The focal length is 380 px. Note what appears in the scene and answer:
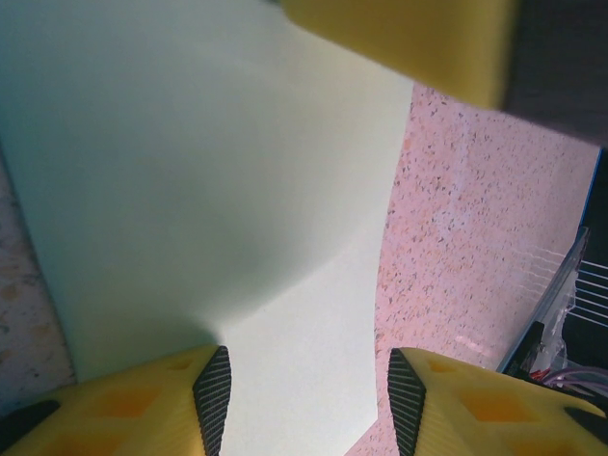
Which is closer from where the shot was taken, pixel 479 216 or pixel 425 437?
pixel 425 437

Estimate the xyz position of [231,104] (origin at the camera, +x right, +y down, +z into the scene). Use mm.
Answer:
(-15, -25, 77)

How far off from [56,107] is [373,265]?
0.107m

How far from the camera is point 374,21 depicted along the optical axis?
4.8cm

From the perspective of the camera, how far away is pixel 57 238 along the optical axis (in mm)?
61

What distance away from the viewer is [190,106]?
71mm

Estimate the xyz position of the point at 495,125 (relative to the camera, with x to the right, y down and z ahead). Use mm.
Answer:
(95, -51, 184)

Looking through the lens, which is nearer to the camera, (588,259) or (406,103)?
(406,103)

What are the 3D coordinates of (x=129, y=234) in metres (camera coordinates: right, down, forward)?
(-0.033, 0.001, 0.070)

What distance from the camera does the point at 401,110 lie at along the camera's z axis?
0.399ft

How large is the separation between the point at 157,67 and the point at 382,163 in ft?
0.253

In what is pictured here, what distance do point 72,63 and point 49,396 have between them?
0.056 metres

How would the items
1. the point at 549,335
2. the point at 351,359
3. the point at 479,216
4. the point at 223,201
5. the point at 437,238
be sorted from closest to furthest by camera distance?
the point at 223,201 < the point at 351,359 < the point at 437,238 < the point at 479,216 < the point at 549,335

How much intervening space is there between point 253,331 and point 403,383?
0.040m

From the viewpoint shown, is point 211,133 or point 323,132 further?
point 323,132

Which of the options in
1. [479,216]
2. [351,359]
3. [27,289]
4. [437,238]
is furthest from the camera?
[479,216]

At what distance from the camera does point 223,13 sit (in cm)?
7.0

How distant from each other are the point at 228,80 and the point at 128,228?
0.115 feet

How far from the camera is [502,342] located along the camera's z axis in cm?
34.5

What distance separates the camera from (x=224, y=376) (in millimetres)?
92

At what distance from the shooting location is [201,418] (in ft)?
0.252

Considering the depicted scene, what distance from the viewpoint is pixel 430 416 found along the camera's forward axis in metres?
0.067
